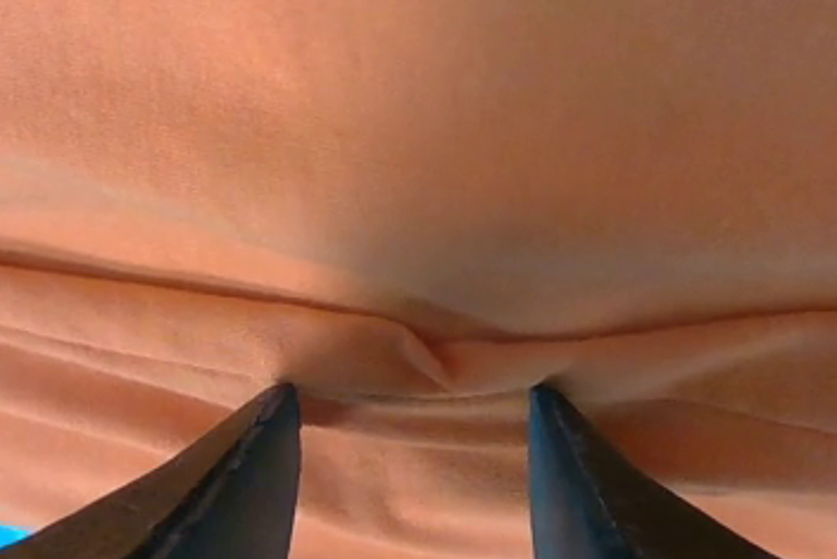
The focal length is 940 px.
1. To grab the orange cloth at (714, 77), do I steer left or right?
The orange cloth at (714, 77)? right.
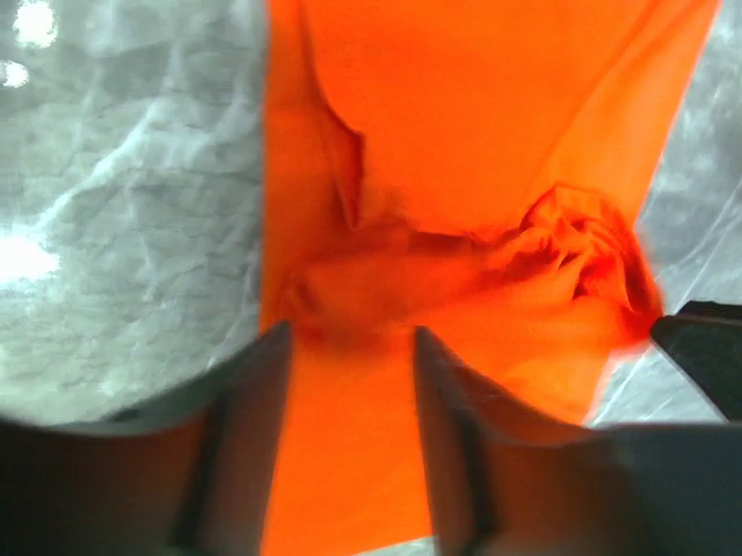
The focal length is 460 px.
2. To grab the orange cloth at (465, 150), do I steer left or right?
The orange cloth at (465, 150)? right.
